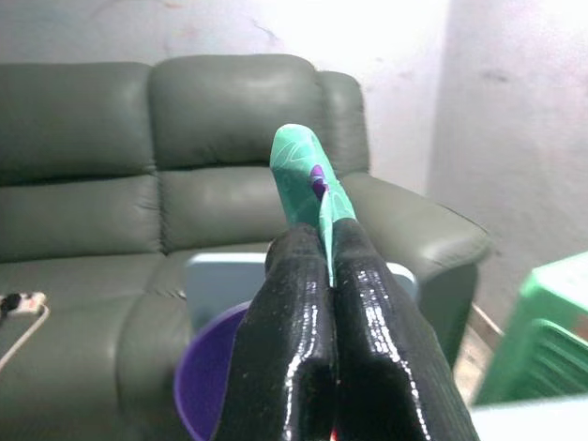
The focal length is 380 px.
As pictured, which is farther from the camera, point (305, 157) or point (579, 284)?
point (579, 284)

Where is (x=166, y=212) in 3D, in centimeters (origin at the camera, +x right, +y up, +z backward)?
(-39.5, 2.5, -116.1)

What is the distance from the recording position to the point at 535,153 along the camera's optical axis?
3.381 feet

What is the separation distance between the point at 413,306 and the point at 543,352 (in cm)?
71.3

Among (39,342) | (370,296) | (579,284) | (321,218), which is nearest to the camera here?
(370,296)

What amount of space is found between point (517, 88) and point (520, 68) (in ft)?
0.173

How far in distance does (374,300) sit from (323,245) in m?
0.022

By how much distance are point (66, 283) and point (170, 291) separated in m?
0.281

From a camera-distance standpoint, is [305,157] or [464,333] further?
[464,333]

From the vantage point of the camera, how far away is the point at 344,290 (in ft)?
0.222

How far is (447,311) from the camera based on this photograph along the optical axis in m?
0.855

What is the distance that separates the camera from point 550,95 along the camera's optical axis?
0.980 m

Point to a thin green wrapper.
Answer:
(306, 180)

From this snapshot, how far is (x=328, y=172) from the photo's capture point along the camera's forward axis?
4.54 inches

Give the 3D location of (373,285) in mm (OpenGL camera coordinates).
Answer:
(14, -11, -67)

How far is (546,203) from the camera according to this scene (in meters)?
1.004

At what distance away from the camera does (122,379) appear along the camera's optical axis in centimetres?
74.0

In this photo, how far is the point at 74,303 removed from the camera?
0.877 metres
